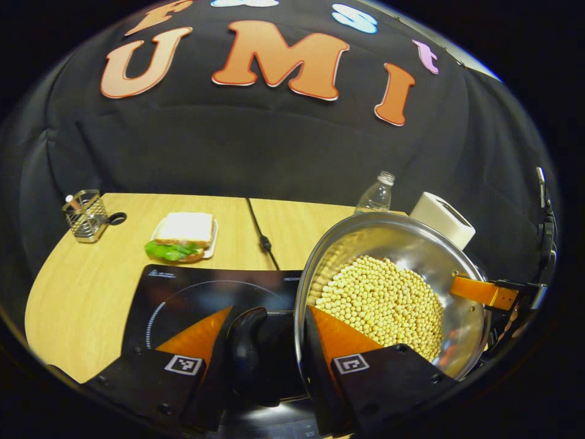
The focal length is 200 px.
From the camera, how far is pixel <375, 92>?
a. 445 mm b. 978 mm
a
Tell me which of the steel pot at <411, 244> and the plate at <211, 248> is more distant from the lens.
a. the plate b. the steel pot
a
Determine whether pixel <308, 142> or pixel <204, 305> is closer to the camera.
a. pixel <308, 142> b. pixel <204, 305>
b
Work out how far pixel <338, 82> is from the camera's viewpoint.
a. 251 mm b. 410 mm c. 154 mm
b
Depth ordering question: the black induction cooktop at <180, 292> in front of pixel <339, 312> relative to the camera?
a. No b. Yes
a
